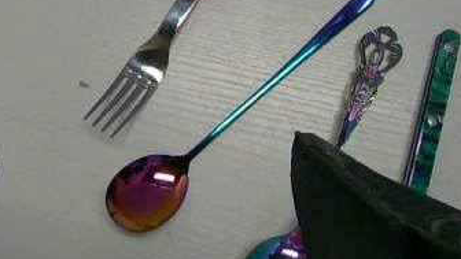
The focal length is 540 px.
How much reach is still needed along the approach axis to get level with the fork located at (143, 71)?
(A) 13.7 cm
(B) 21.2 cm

(A) 13.7 cm

